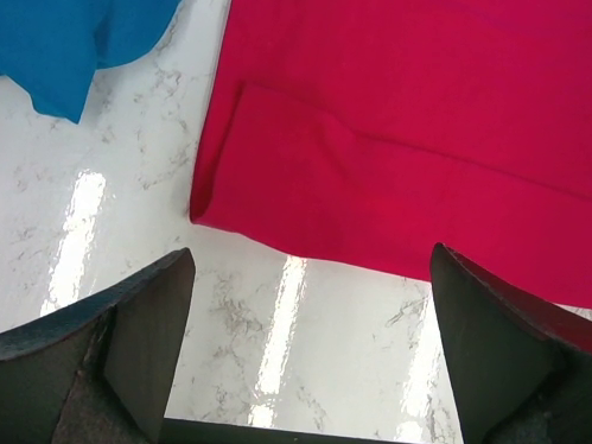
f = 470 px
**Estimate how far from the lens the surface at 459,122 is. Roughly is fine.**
15 inches

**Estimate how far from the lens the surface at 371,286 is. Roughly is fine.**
14 inches

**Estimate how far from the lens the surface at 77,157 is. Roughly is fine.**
12 inches

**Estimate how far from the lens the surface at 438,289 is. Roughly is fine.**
5 inches

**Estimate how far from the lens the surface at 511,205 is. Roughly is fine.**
16 inches

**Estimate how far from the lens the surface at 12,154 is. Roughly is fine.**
12 inches

